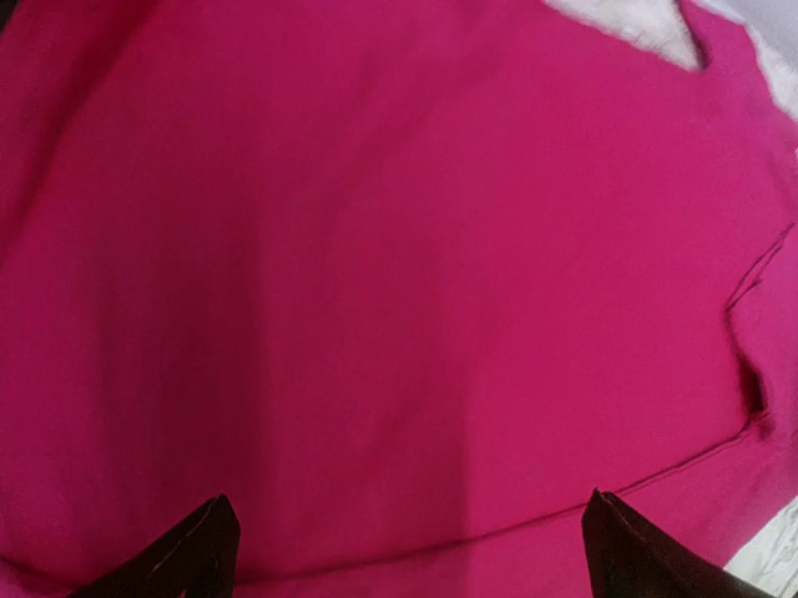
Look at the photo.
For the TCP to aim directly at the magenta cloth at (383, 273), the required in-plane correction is 1.0 cm left and 3.3 cm up.
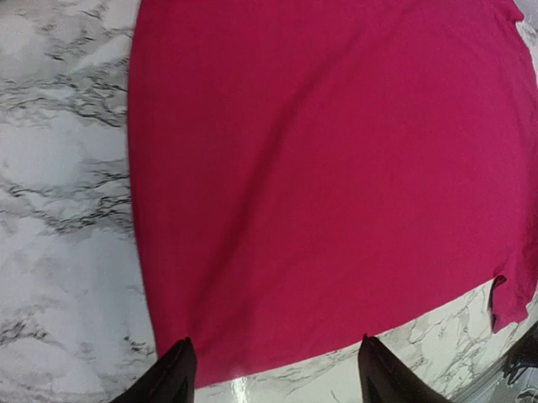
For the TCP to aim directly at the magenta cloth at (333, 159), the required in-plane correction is 4.2 cm right and 3.4 cm up.
